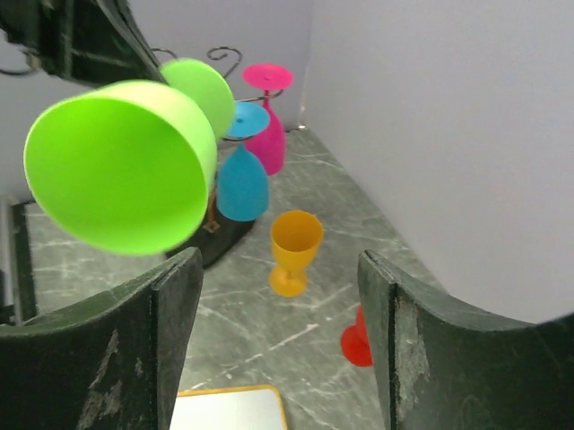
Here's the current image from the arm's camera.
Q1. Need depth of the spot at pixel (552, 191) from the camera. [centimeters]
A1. 46.5 cm

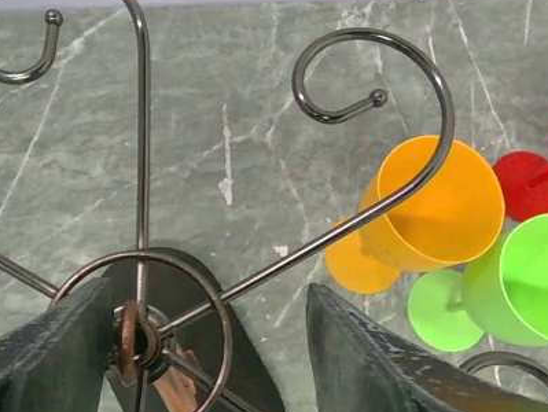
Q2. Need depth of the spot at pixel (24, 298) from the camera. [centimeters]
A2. 45.1 cm

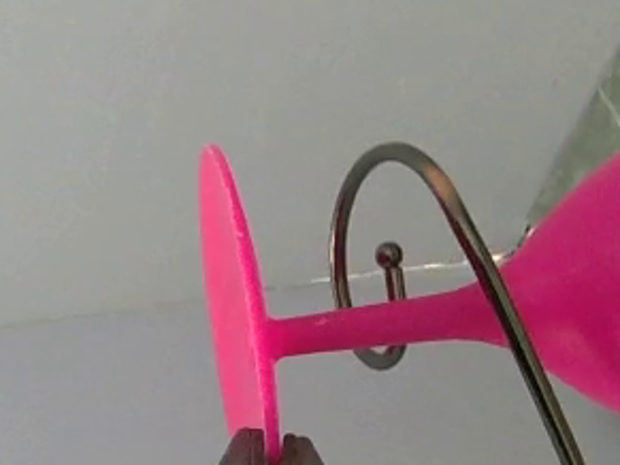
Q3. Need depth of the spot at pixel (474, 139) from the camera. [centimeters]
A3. 57.4 cm

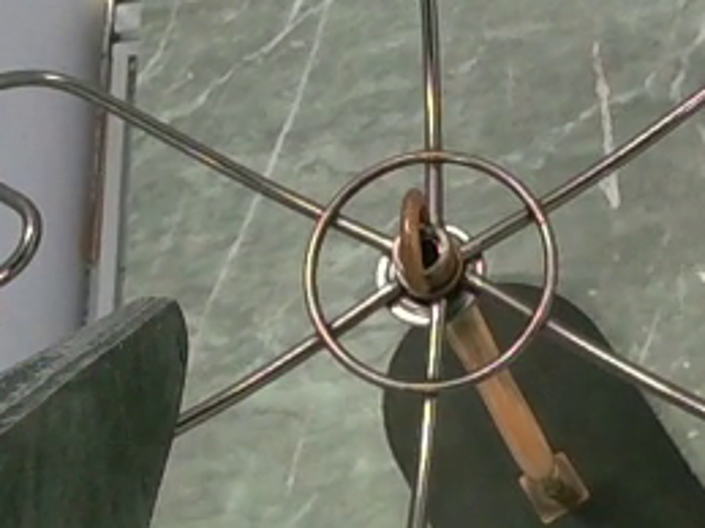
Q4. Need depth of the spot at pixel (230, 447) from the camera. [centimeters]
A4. 57.1 cm

